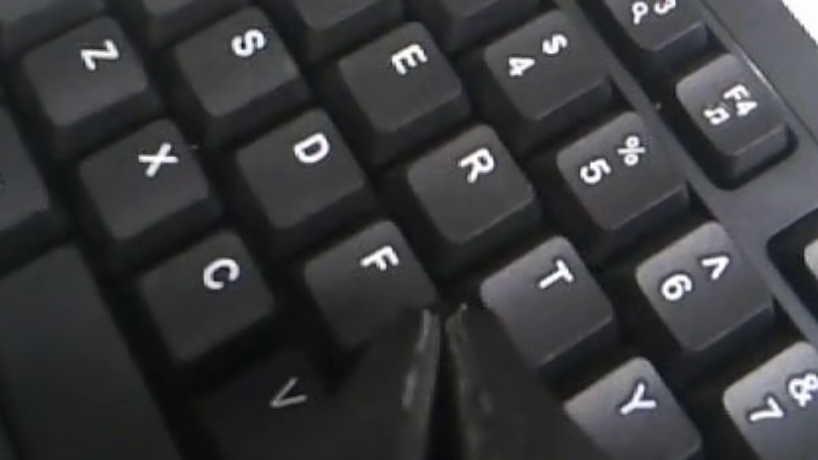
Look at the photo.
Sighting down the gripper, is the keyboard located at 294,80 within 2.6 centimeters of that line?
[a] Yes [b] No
b
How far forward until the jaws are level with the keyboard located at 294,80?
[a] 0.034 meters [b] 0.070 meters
a
